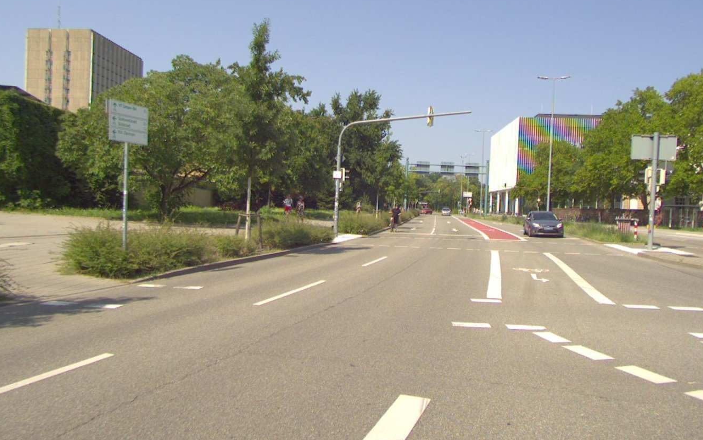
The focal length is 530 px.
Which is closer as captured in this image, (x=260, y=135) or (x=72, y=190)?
(x=260, y=135)

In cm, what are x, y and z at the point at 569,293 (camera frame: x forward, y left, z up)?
(964, -390, -126)

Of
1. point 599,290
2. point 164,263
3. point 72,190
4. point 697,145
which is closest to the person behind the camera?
point 599,290

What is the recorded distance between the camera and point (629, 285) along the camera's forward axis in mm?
10688

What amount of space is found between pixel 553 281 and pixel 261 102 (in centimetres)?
911

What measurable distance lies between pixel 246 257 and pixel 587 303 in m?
8.43

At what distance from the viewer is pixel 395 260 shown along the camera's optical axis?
14720 mm

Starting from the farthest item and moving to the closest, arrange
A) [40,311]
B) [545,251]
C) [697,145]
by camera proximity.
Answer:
1. [697,145]
2. [545,251]
3. [40,311]

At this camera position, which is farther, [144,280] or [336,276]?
[336,276]

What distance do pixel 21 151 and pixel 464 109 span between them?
22.2 meters

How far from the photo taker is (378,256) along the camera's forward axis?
15.9 m

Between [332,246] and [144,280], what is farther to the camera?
[332,246]

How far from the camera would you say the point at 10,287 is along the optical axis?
308 inches

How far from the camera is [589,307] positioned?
8231 mm

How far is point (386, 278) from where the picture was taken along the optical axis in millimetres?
10990

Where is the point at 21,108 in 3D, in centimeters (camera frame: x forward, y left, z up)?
(2694, 1738, 563)

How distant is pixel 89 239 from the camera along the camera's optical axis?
10.2m

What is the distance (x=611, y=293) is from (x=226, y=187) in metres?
17.4

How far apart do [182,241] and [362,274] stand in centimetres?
414

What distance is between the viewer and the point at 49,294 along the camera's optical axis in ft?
26.6

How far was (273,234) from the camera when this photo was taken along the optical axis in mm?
16827

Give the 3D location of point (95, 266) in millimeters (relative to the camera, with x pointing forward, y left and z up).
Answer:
(9900, 4917, -862)

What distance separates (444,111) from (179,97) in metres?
12.1
